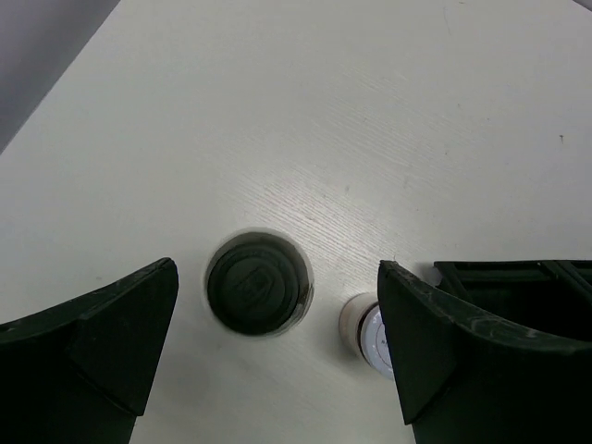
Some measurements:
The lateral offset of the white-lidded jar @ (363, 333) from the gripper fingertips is 6cm right.
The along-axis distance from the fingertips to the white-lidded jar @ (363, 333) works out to 3cm.
